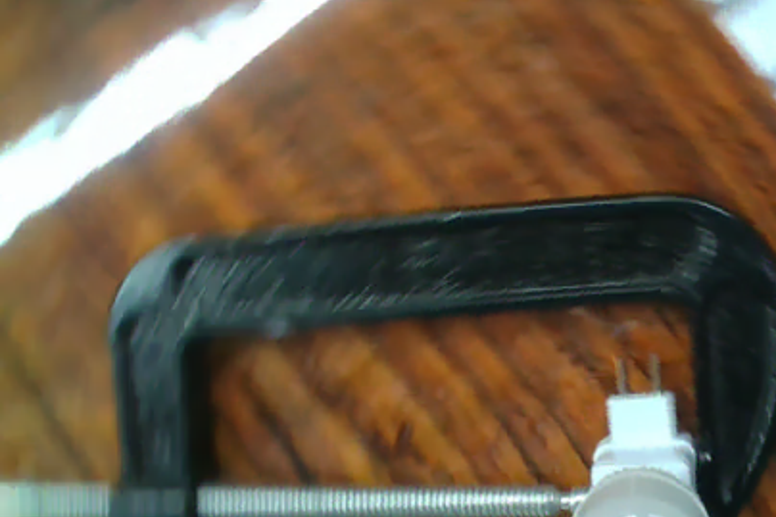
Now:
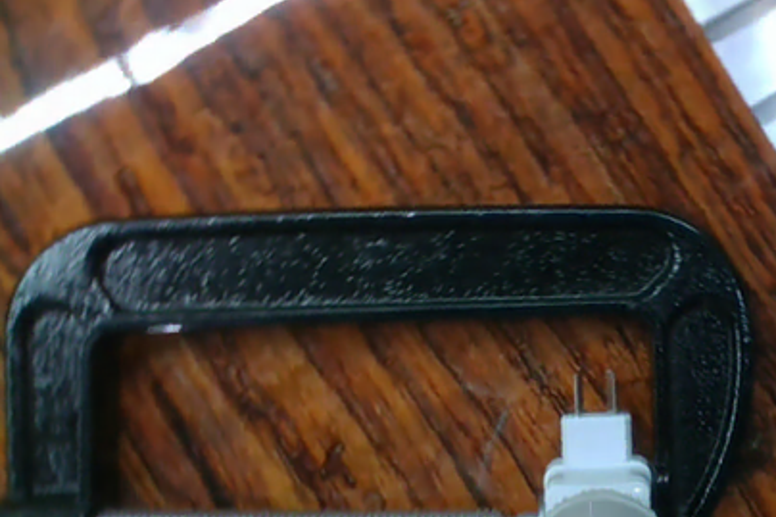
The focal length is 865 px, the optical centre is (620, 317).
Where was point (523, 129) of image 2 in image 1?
[551, 125]
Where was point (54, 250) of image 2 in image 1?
[139, 270]
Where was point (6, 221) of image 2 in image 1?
[100, 242]
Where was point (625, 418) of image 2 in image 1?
[668, 398]
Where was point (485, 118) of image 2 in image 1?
[514, 117]
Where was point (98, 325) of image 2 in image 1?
[185, 332]
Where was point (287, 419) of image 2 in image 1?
[360, 406]
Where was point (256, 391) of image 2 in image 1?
[332, 381]
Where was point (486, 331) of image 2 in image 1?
[536, 319]
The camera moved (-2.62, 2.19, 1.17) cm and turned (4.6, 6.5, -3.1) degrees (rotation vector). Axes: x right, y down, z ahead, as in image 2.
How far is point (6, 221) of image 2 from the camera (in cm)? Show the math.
Match in image 1: (100, 242)
Lens distortion: small
Corrected for the turn = (100, 242) rotated by (-4.6, -6.5, 3.1) degrees = (-37, 276)
Shift in y = 276 - 221 = 55 px
Pixels from centre = 276 - 317 = -41 px
Depth = (focal length * move down - pixels from centre * move ahead) / shift = (865 * 2.19 - (-41) * 1.17) / 55 = (1894.35 - (-47.97)) / 55 = 1942.32 / 55 = 35.3 cm
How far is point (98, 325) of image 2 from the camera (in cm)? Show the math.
Match in image 1: (185, 332)
Lens distortion: small
Corrected for the turn = (185, 332) rotated by (-4.6, -6.5, 3.1) degrees = (50, 377)
Shift in y = 377 - 325 = 52 px
Pixels from centre = 377 - 317 = 60 px
Depth = (focal length * move down - pixels from centre * move ahead) / shift = (865 * 2.19 - 60 * 1.17) / 52 = (1894.35 - 70.2) / 52 = 1824.15 / 52 = 35.1 cm
